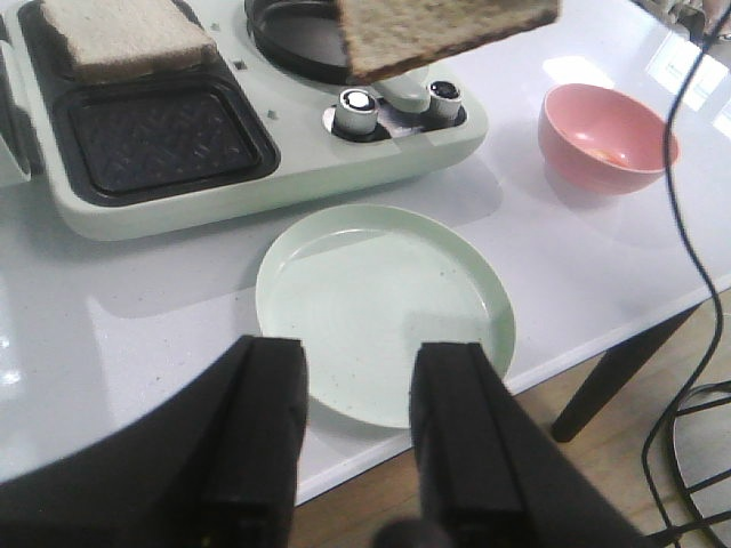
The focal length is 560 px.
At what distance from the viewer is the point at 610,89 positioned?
1.903ft

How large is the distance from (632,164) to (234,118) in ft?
1.302

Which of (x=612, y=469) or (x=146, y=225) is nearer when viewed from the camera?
(x=146, y=225)

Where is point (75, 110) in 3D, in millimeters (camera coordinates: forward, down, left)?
(400, -98, 206)

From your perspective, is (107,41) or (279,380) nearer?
(279,380)

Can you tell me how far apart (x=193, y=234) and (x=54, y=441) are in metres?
0.166

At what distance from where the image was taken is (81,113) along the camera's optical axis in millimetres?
400

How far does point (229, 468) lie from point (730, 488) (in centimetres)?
156.2

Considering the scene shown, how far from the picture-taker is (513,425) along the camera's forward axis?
0.285 ft

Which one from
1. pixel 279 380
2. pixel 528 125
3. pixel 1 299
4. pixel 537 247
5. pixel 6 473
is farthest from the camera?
pixel 528 125

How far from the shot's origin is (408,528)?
0.195 feet

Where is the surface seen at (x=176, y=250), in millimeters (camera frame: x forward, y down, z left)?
(410, 1, 139)

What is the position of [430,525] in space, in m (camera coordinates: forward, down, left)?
(0.060, 0.030, -0.007)

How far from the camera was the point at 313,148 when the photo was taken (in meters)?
0.422

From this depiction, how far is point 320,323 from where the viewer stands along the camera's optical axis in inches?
15.33

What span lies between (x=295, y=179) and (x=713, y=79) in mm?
683

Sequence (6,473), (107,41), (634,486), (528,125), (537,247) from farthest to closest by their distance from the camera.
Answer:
(634,486)
(528,125)
(537,247)
(107,41)
(6,473)

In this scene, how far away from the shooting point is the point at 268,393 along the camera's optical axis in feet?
0.312

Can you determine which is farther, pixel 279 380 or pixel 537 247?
pixel 537 247

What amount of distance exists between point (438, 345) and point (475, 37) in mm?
248

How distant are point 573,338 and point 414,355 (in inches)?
5.31

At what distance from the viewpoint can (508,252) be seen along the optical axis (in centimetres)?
48.2

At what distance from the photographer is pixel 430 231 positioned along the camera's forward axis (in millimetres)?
455
